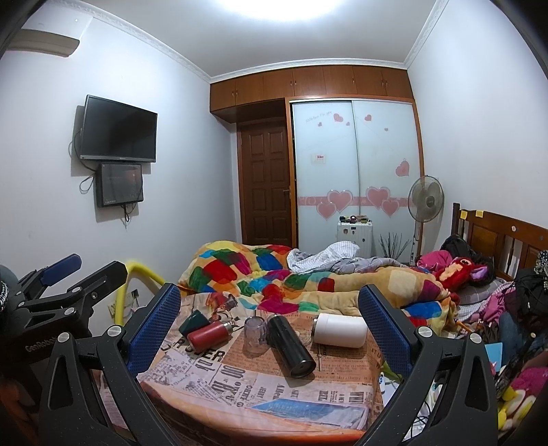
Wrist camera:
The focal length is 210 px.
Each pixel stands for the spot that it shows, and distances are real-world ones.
Q1. How far apart, point to point, are the spot at pixel x=276, y=223 and the spot at pixel x=348, y=161? Round it.
A1. Roughly 1.4 m.

Q2. Is the spot at pixel x=197, y=168 more distant from the camera than 6 m?
A2. No.

Q3. Which one's further back, the spot at pixel x=303, y=196 or the spot at pixel x=115, y=238?
A3. The spot at pixel x=303, y=196.

Q4. How far away from the viewer does the spot at pixel x=144, y=232 sit? Round it.
A4. Roughly 1.5 m.

Q5. Straight-line distance, the spot at pixel x=113, y=115 to the spot at pixel x=197, y=168? Round it.
A5. Roughly 1.3 m.

Q6. please estimate depth for the spot at pixel x=276, y=223
Round it.
A6. Roughly 3.1 m.

Q7. camera distance: the spot at pixel x=113, y=115 less than the spot at pixel x=348, y=161?
A7. Yes.

